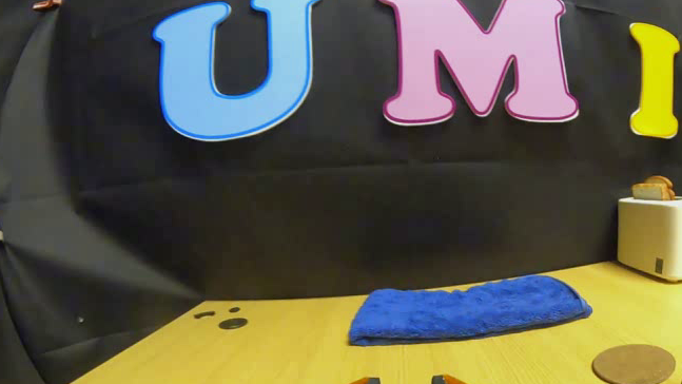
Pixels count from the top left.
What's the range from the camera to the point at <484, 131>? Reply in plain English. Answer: Seen from the camera, the point at <484, 131> lies at a depth of 20.8 in.
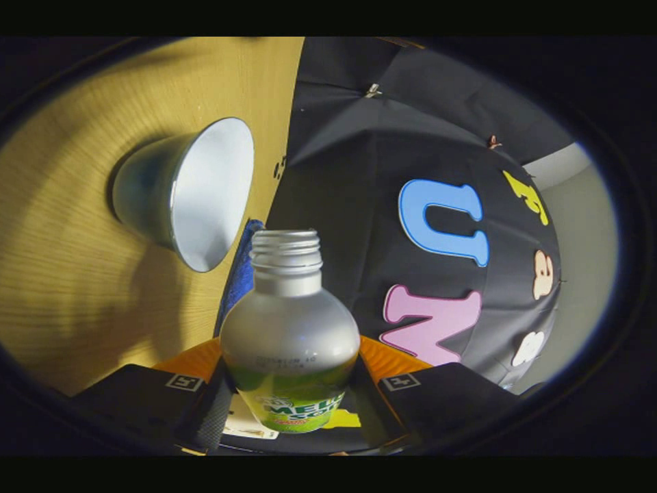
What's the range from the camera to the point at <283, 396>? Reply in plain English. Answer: Seen from the camera, the point at <283, 396> lies at a depth of 3.2 in.
